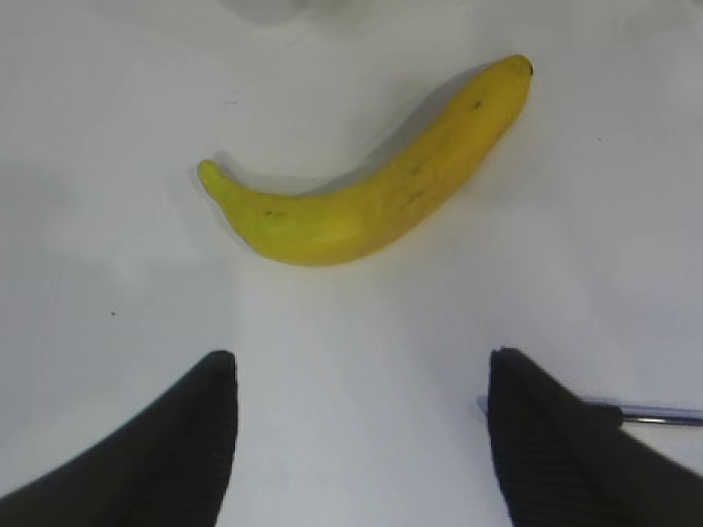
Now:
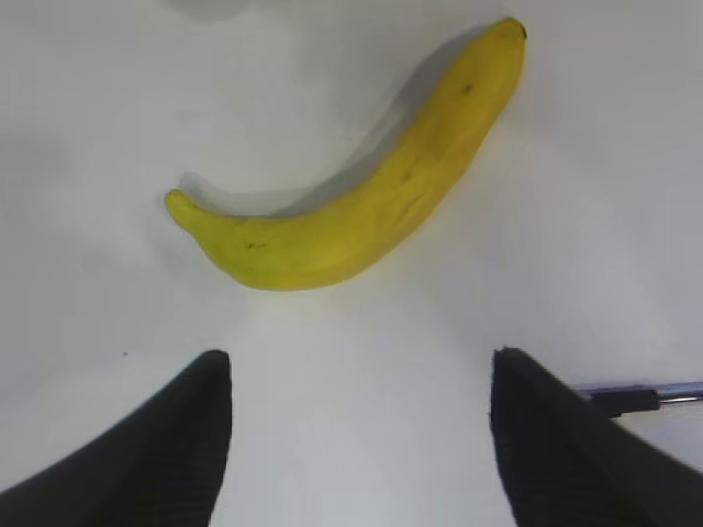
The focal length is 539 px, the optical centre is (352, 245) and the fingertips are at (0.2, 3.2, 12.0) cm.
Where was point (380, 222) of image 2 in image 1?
[387, 209]
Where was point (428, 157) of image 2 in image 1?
[437, 157]
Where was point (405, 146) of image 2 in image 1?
[417, 146]
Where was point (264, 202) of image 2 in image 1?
[285, 185]
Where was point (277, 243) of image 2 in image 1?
[293, 213]
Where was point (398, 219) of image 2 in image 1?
[404, 207]
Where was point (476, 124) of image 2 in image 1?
[481, 135]
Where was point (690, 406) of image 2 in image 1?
[651, 428]
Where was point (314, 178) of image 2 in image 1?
[332, 171]
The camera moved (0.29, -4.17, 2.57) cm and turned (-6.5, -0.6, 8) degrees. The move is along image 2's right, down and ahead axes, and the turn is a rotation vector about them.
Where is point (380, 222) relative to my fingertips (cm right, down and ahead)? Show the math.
Same point in image 1: (387, 209)
Lens distortion: small
With the camera's turn undone = (387, 209) rotated by (6.5, 0.6, -8) degrees = (383, 142)
Disparity in y = 142 - 222 = -80 px
Pixels from centre = 142 - 245 = -103 px
Depth = (focal length * move down - pixels from centre * move ahead) / disparity = (539 * (-4.17) - (-103) * 2.57) / (-80) = (-2247.63 - (-264.71)) / (-80) = -1982.92 / (-80) = 24.8 cm
Right of the camera = (x - centre x) * depth / focal length = (380 - 352) * 24.8 / 539 = 1.3 cm
Down from the camera = (y - centre y) * depth / focal length = (222 - 245) * 24.8 / 539 = -1.1 cm
Offset = (right, down, depth) - fingertips = (1.3, -1.1, 24.8) - (0.2, 3.2, 12.0) = (1.1, -4.3, 12.8) cm
Between the fingers? no
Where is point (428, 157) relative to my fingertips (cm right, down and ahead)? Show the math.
Same point in image 1: (437, 157)
Lens distortion: small
With the camera's turn undone = (437, 157) rotated by (6.5, 0.6, -8) degrees = (427, 81)
Disparity in y = 81 - 157 = -76 px
Pixels from centre = 81 - 245 = -164 px
Depth = (focal length * move down - pixels from centre * move ahead) / disparity = (539 * (-4.17) - (-164) * 2.57) / (-76) = (-2247.63 - (-421.48)) / (-76) = -1826.15 / (-76) = 24.0 cm
Right of the camera = (x - centre x) * depth / focal length = (428 - 352) * 24.0 / 539 = 3.4 cm
Down from the camera = (y - centre y) * depth / focal length = (157 - 245) * 24.0 / 539 = -3.9 cm
Offset = (right, down, depth) - fingertips = (3.4, -3.9, 24.0) - (0.2, 3.2, 12.0) = (3.2, -7.1, 12.0) cm
Between the fingers? no
